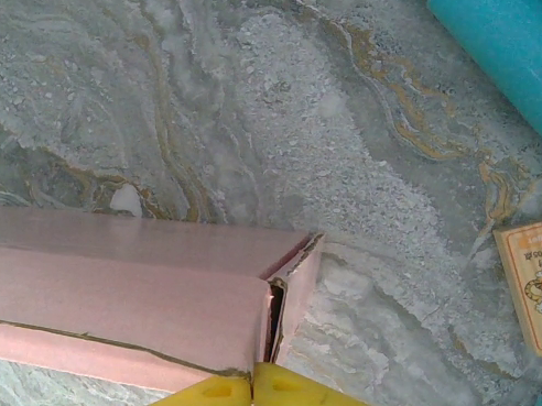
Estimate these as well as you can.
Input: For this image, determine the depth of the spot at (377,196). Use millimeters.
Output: 223 millimeters
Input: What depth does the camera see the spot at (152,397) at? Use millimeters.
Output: 250 millimeters
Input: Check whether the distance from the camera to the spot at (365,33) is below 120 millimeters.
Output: no
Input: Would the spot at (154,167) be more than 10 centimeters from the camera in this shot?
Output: yes
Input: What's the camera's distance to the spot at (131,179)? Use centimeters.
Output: 24.9 centimeters
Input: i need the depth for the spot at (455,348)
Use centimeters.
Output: 21.7 centimeters
